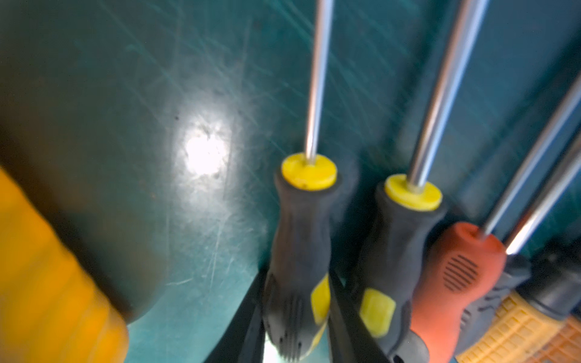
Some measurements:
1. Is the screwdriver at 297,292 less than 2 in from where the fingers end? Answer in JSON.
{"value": true}
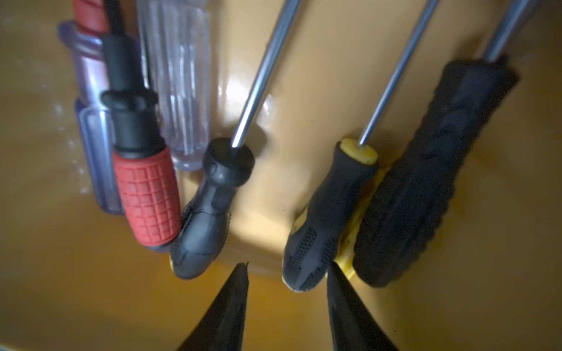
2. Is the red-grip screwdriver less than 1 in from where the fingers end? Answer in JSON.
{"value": false}
